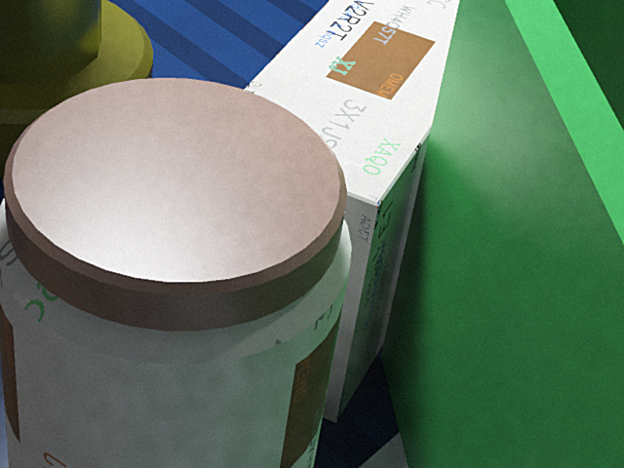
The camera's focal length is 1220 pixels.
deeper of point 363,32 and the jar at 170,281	Point 363,32
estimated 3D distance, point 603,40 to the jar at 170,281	16 centimetres
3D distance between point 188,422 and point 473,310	10 centimetres
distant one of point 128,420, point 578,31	Point 578,31
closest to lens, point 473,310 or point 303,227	Point 303,227
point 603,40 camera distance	35 centimetres
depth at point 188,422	28 centimetres
